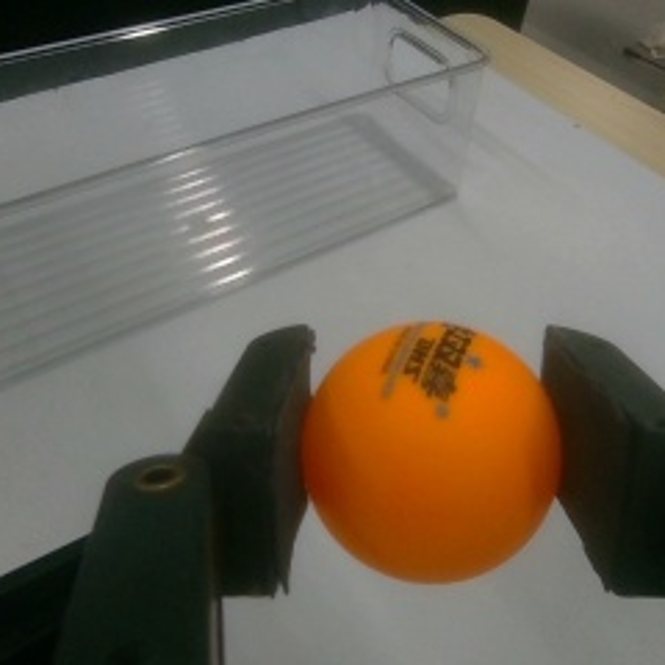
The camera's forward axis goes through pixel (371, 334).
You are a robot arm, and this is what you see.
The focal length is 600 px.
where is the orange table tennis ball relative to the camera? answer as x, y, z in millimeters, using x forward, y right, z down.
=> (69, 7, 12)
